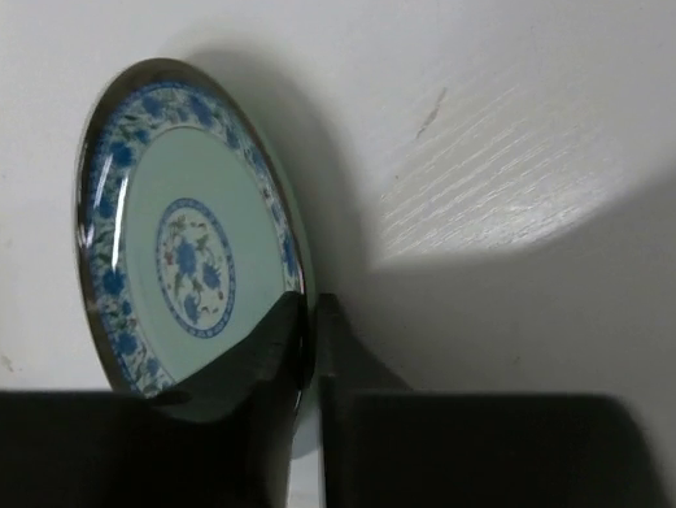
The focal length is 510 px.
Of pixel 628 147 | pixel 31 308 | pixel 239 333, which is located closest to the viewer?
pixel 628 147

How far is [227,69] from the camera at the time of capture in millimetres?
168

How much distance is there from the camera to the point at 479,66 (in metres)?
0.110

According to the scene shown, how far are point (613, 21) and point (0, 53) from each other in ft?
1.207

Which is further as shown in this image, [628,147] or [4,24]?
[4,24]

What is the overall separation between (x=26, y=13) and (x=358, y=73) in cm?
25.6

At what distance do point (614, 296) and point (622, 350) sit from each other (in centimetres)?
1.0

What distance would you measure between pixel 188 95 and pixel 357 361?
11.3 cm

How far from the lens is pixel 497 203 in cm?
11.2

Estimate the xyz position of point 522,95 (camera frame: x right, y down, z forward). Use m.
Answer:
(0.038, -0.033, 0.105)

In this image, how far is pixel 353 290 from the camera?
0.144 m

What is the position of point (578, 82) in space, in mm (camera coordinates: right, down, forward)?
(46, -33, 97)

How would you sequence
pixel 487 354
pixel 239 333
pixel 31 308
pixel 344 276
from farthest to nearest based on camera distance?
1. pixel 31 308
2. pixel 239 333
3. pixel 344 276
4. pixel 487 354

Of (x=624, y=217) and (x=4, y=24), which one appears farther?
(x=4, y=24)

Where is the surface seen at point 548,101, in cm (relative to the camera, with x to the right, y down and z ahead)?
(4.2, -3.1, 10.2)

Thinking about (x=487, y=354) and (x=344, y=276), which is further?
(x=344, y=276)

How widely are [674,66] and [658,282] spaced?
38mm

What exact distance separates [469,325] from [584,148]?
0.047 m

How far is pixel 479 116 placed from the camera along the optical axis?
112 mm

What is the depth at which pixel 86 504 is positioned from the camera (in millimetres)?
30

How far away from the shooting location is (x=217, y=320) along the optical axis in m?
0.185

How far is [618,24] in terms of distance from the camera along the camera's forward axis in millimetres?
91

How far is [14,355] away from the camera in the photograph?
0.400 meters
